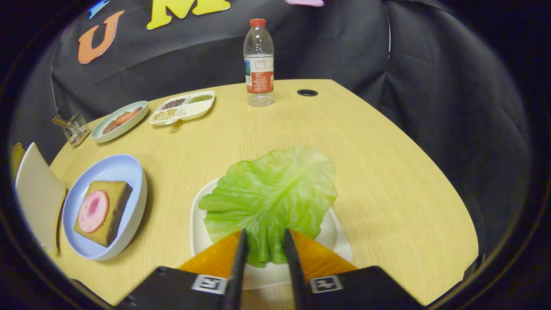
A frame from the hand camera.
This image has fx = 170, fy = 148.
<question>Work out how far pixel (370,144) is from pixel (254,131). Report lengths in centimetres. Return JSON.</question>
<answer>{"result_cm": 20.1}</answer>
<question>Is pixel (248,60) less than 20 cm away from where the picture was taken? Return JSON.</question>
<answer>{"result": false}</answer>
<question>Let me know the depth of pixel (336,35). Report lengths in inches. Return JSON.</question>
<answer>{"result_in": 21.1}</answer>
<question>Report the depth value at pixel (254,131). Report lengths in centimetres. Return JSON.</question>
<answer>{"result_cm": 29.8}</answer>
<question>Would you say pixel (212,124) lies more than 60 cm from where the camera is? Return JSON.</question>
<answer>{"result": false}</answer>
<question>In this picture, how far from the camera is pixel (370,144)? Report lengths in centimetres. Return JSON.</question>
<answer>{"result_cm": 26.4}</answer>
